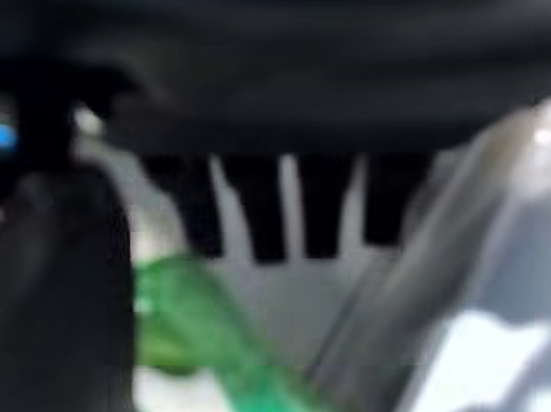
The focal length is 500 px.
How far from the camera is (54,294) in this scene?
0.063 m

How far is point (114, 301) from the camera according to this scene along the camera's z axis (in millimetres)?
75

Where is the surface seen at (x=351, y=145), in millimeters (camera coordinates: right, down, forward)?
(12, -9, 76)

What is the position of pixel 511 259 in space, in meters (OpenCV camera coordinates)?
(0.039, 0.009, 0.079)

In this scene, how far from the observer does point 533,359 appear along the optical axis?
69 millimetres

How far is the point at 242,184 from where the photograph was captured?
0.117 m

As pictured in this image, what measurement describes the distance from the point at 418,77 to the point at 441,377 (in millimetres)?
45

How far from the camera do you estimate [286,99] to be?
6.3 centimetres

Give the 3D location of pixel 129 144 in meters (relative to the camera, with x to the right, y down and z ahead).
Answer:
(-0.021, -0.009, 0.077)

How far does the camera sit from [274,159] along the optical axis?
0.361 ft

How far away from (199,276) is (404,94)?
10.2 centimetres

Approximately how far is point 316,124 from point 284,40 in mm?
17

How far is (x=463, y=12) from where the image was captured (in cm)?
5.1

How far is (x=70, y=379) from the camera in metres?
0.067

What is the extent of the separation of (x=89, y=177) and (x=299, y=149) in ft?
0.099

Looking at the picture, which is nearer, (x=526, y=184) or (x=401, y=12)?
(x=401, y=12)

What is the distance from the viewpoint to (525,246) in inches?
3.10

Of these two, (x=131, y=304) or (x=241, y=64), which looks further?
(x=131, y=304)

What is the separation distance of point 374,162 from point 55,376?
6.9cm

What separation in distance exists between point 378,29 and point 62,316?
5.0 cm
